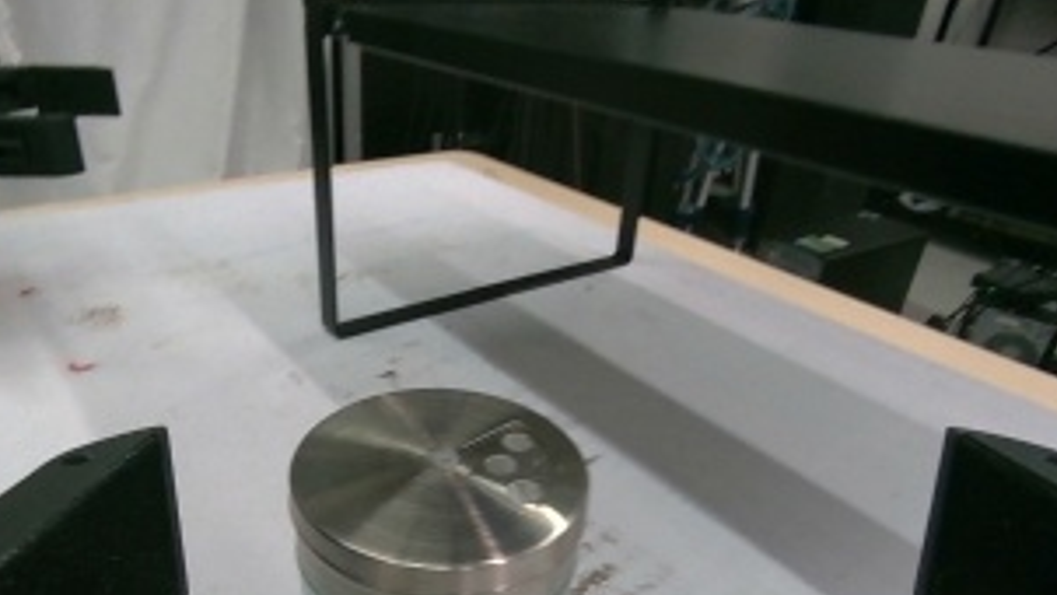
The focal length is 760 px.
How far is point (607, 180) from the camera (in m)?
2.030
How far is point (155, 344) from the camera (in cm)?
36.0
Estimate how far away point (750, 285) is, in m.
0.480
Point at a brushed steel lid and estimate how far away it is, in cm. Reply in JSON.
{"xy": [435, 474], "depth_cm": 12.2}
